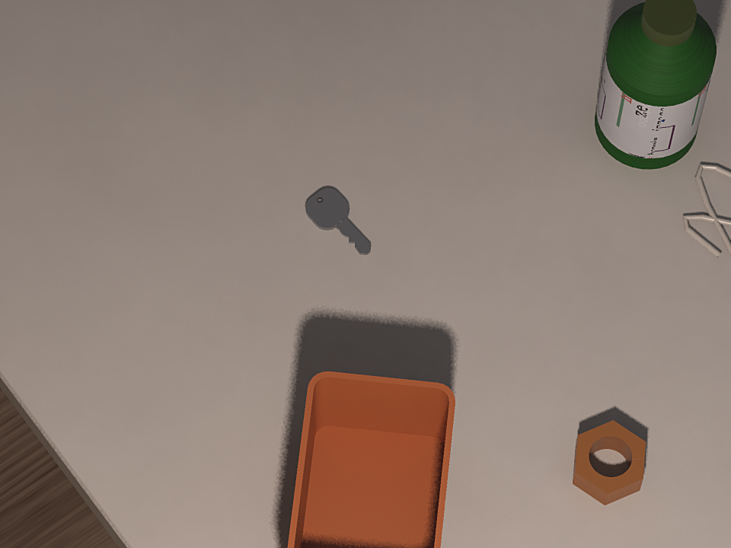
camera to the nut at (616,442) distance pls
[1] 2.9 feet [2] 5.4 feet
2

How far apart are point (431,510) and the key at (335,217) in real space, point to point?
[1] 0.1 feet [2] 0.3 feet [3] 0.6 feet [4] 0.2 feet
3

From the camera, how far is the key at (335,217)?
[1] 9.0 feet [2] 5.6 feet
2

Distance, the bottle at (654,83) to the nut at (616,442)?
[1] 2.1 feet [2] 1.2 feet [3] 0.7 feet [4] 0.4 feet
3

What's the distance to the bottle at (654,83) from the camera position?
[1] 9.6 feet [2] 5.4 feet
2

